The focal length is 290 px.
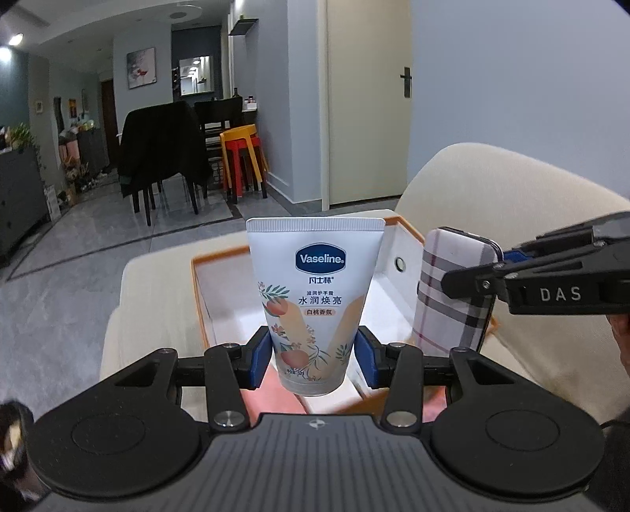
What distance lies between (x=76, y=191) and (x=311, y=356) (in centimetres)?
478.7

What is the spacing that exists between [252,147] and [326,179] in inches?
24.38

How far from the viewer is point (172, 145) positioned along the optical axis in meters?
1.694

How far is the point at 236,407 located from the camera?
68 millimetres

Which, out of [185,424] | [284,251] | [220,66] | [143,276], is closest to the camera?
[185,424]

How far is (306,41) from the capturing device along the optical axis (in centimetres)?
140.4

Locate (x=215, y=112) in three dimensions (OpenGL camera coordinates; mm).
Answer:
(-864, 1265, -2115)

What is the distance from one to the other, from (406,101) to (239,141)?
4.140 feet

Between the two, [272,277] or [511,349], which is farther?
[511,349]

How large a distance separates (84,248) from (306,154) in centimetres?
173.2

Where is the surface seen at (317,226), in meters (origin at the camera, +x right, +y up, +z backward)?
(-0.001, 0.013, -0.099)

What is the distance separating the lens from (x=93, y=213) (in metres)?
2.341

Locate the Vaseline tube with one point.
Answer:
(315,303)

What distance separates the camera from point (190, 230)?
5.877ft

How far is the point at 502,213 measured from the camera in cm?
43.0

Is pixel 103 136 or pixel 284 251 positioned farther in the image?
pixel 103 136

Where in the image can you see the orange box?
(199, 291)

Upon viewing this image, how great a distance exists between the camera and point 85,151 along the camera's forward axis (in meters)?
3.533

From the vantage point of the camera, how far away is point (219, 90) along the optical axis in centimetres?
392.8
